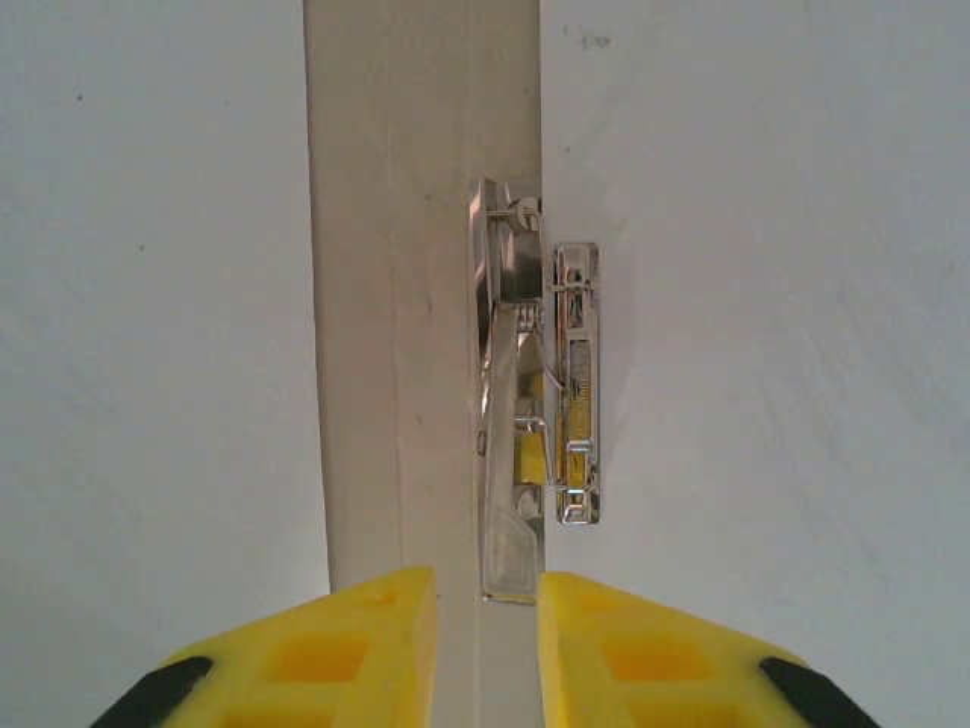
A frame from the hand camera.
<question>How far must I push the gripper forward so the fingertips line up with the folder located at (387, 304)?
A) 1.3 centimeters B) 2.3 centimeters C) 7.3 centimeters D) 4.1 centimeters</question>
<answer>C)</answer>
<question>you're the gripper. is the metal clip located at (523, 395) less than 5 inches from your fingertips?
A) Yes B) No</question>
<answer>A)</answer>
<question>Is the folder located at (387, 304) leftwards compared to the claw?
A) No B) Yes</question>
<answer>B)</answer>
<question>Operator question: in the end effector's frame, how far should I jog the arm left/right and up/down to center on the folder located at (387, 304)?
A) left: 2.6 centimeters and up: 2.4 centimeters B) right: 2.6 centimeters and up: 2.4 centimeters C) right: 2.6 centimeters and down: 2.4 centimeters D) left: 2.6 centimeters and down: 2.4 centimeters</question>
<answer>A)</answer>
